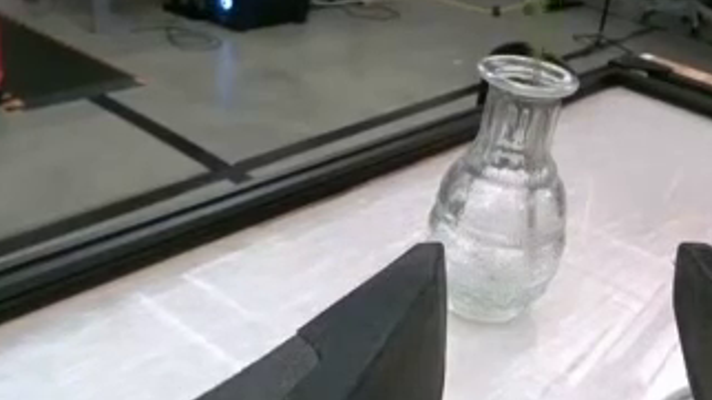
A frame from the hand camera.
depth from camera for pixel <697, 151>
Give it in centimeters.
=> About 62.1 cm.
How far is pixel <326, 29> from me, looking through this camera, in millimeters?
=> About 3612 mm.
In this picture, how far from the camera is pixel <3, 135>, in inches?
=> About 92.4 in.
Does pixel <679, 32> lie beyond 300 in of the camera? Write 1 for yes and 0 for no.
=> 0
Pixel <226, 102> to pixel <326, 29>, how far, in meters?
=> About 1.063 m.
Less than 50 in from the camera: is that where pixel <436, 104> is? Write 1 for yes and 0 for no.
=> 0
